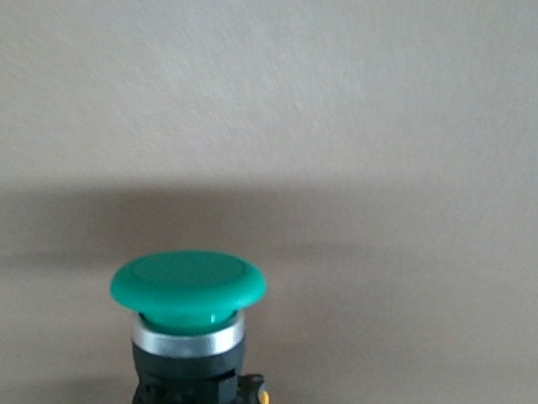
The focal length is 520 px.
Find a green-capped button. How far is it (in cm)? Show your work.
Position in the image: (187, 291)
Opposite edges: (110, 292), (264, 292)
Size in the image = 264 − 110 = 154 px
Real size ≈ 3.9 cm
Depth = focal length × real size / size in the image = 520 × 3.9 / 154 = 13.2 cm
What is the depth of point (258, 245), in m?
0.19
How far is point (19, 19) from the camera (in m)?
0.17
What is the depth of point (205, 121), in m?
0.18
